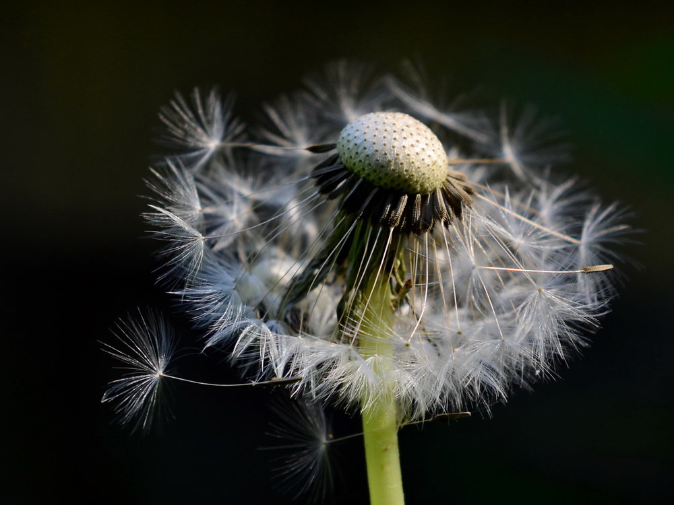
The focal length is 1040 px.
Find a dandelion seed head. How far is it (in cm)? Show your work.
Position in the image: (385, 244)
Edge pixels: (153, 203), (611, 284)
Size in pixels = sqrt((611 - 153)**2 + (284 - 203)**2) = 465 px
True size ~ 4.0 cm
Depth = focal length * true size / size in pixels = 1040 * 4.0 / 465 = 8.9 cm
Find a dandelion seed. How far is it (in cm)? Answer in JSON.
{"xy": [140, 369], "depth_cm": 8.5}
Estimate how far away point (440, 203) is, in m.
0.09
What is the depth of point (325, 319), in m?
0.09
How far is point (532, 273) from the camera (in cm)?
9.1
